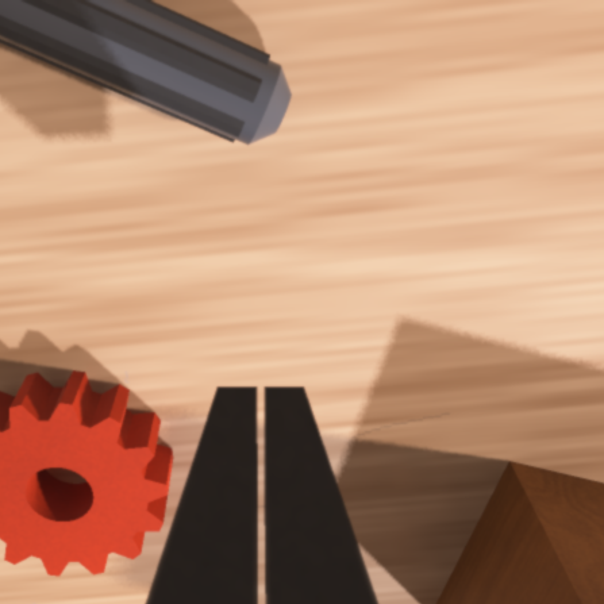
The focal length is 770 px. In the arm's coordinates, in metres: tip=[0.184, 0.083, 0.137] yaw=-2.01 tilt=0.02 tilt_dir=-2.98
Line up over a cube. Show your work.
Cube: at (565, 568)
Going straight down, the gripper lands at: (257, 294)
Error right in the image ≈ 0.048 m
Error up in the image ≈ -0.036 m
Image right, in the arm's axes = (cos(yaw), sin(yaw)) = (cos(-2.01), sin(-2.01)) = (-0.425, -0.905)
Image up, in the arm's axes = (-sin(yaw), cos(yaw)) = (0.905, -0.425)
Move = error right × image right + error up × image up = 0.048 × (-0.425, -0.905) + (-0.036) × (0.905, -0.425) = (-0.053, -0.028) m
Target = tip + move = (0.184, 0.083) + (-0.053, -0.028) = (0.131, 0.055) m
Distance to move = √((-0.053)² + (-0.028)²) = 0.060 m
Already lined up (within 0.02 m)? 0.060 ≥ 0.02, so no
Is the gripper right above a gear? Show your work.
Gear: at (54, 503)
Going straight down, the gripper lands at: (257, 294)
Error right in the image ≈ -0.039 m
Error up in the image ≈ -0.039 m
Image right, in the arm's axes = (cos(yaw), sin(yaw)) = (cos(-2.01), sin(-2.01)) = (-0.425, -0.905)
Image up, in the arm's axes = (-sin(yaw), cos(yaw)) = (0.905, -0.425)
Move = error right × image right + error up × image up = -0.039 × (-0.425, -0.905) + (-0.039) × (0.905, -0.425) = (-0.019, 0.052) m
Target = tip + move = (0.184, 0.083) + (-0.019, 0.052) = (0.165, 0.135) m
Distance to move = √((-0.019)² + 0.052²) = 0.055 m
Lined up (within 0.02 m)? 0.055 ≥ 0.02, so no
